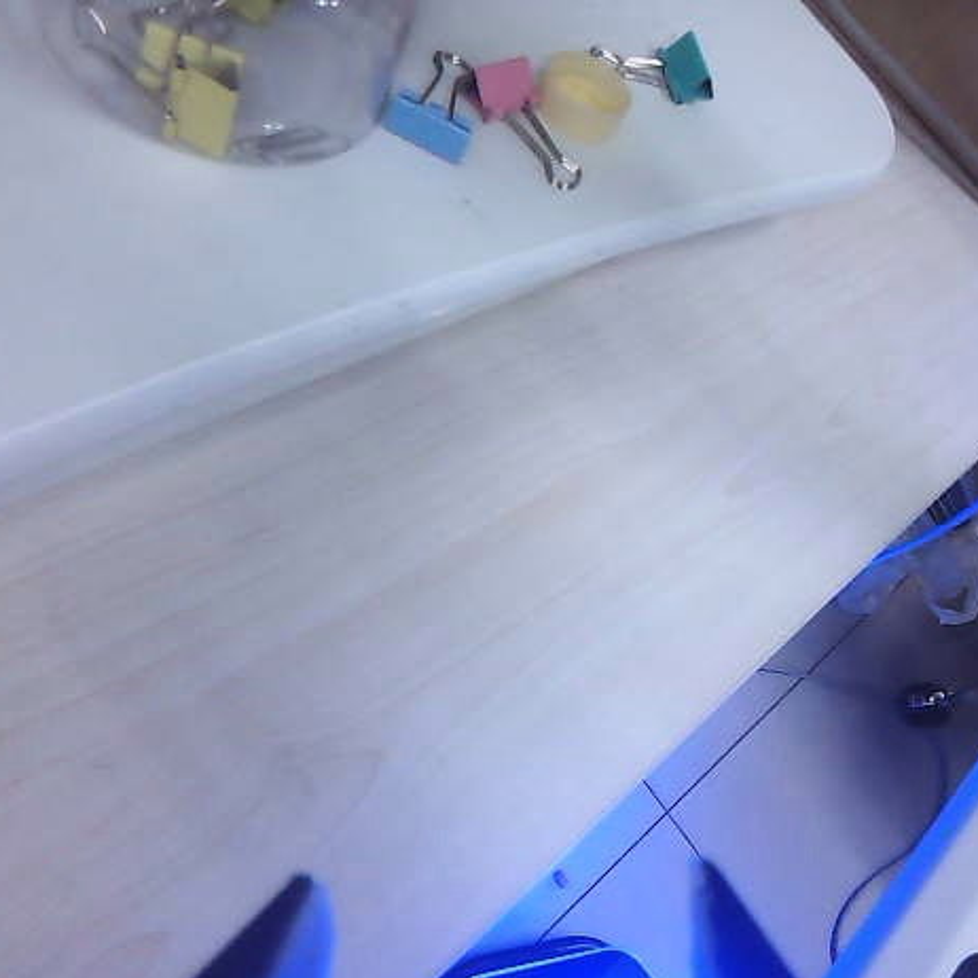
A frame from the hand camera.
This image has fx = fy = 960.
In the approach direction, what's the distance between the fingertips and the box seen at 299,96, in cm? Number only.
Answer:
25.2
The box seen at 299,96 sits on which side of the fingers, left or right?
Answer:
left
